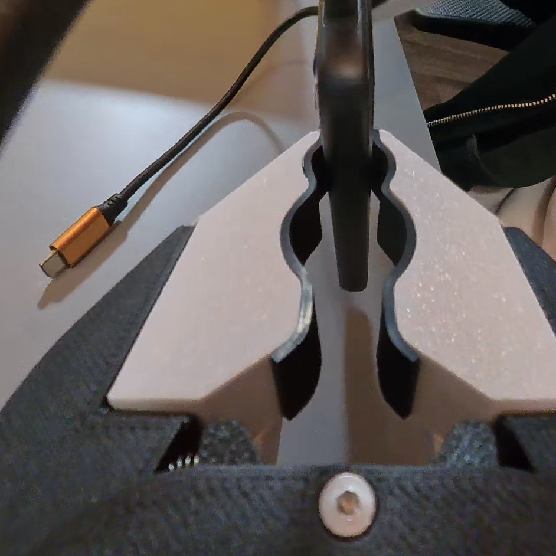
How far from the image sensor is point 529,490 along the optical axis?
2.10 inches

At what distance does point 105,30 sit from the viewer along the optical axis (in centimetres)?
27.4

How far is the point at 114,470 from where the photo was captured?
6.7 cm

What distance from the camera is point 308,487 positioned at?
57 mm

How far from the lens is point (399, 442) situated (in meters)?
0.18

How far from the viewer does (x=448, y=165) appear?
0.33 metres

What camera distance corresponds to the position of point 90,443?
0.07m

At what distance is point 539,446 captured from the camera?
6.0 centimetres
